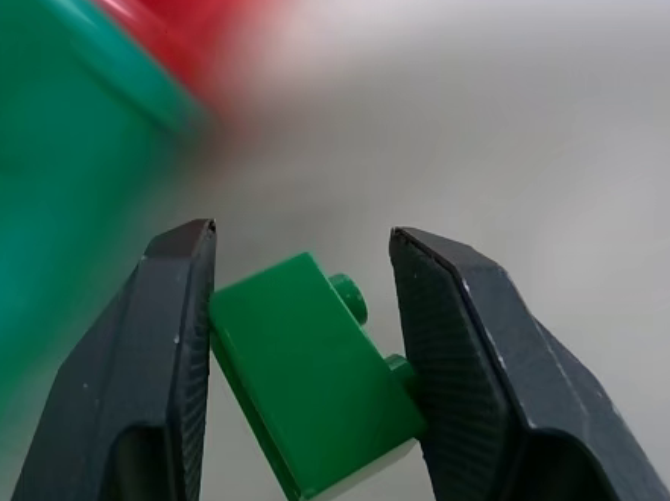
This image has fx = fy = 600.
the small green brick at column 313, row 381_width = 22 mm
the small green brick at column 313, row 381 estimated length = 34 mm
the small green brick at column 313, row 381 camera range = 86 mm
